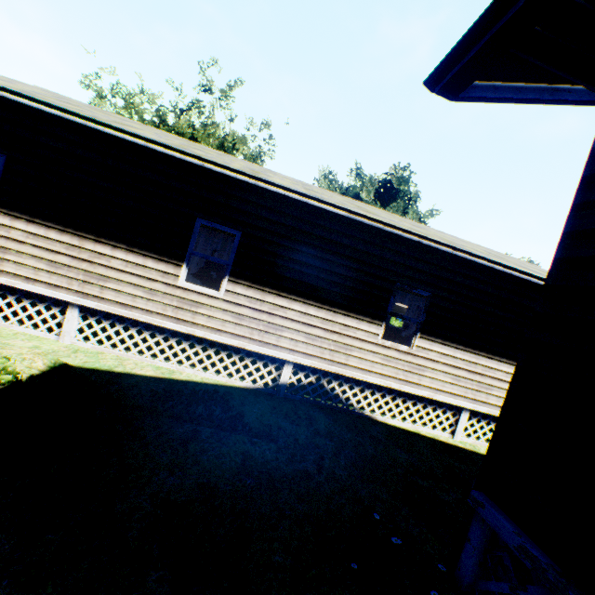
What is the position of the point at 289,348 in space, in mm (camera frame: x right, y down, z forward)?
(-193, 1238, 7270)

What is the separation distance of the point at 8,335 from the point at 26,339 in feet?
1.17

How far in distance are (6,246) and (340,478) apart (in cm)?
794

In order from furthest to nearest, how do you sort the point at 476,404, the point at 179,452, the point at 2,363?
1. the point at 476,404
2. the point at 2,363
3. the point at 179,452

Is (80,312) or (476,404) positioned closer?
(80,312)

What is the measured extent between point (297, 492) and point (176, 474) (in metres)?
1.20

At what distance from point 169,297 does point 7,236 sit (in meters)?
3.50

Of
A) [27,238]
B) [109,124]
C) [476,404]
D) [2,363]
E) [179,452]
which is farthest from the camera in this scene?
[476,404]

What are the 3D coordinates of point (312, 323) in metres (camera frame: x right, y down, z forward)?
(0.38, 0.63, 7.29)

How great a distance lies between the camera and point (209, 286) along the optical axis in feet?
54.5

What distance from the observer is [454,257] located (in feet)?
23.2

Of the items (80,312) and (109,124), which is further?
(80,312)

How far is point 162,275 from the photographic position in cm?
676

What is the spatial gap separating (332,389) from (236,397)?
142 inches

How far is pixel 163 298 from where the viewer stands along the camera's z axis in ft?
22.3

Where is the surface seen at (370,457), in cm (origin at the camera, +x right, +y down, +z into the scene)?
(140, 308, 572)

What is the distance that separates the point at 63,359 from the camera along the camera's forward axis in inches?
231

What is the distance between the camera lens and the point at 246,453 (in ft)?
11.1

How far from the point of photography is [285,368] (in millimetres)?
7301

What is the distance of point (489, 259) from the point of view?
6.30m

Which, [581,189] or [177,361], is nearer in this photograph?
[581,189]

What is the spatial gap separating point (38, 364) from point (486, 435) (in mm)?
10163

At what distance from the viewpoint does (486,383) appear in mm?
8023
